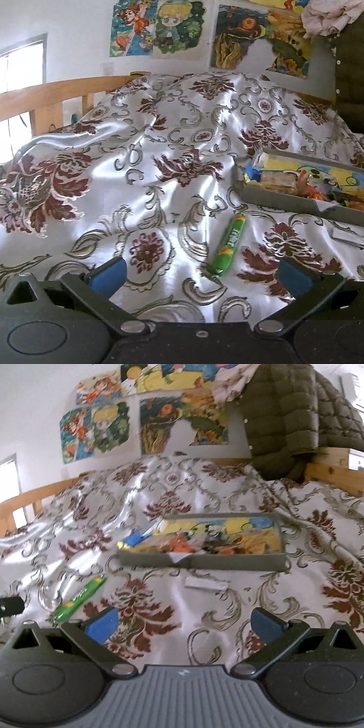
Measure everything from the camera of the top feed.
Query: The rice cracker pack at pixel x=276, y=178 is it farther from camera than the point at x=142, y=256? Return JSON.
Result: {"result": true}
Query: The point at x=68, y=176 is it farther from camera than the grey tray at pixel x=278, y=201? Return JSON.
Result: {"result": false}
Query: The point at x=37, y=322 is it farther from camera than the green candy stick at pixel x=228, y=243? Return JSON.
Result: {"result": false}
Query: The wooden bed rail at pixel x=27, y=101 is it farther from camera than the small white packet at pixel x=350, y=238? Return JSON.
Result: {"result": true}
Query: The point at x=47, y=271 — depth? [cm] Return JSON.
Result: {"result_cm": 17.0}
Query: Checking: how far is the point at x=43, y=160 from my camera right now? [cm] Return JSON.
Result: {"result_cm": 30.8}
